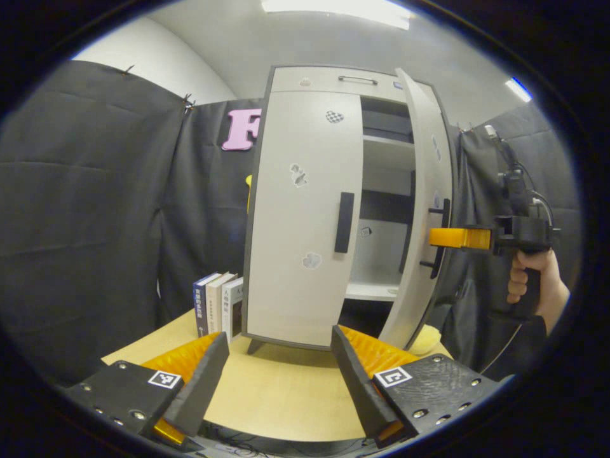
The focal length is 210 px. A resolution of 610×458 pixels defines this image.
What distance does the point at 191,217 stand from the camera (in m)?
1.080

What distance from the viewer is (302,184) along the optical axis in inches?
20.20

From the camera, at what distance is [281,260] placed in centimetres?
53.8

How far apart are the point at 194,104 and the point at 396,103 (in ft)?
4.589

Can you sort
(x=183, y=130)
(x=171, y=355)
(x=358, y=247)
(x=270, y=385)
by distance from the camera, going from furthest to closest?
(x=183, y=130) → (x=358, y=247) → (x=270, y=385) → (x=171, y=355)

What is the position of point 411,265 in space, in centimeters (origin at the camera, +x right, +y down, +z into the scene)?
(21.7, 8.0, 36.4)

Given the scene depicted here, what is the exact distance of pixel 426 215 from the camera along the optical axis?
37.0 cm

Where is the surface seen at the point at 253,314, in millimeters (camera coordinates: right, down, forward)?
(-152, 303, 566)

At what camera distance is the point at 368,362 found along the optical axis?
0.306 ft

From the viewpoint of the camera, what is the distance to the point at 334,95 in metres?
0.477

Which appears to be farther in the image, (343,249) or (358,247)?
(358,247)

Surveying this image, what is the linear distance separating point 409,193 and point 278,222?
0.572m

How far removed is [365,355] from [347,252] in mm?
420

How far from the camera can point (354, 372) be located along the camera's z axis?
0.083 meters

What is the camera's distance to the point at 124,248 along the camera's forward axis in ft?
2.599

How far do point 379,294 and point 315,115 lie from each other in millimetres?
599

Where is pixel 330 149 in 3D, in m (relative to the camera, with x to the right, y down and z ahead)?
(0.073, -0.235, 0.495)

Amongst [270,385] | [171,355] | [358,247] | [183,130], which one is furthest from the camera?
[183,130]

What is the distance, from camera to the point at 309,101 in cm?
48.8

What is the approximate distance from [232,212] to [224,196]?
120 millimetres

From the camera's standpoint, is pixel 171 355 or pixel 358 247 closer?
pixel 171 355

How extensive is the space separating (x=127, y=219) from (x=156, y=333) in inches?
28.42
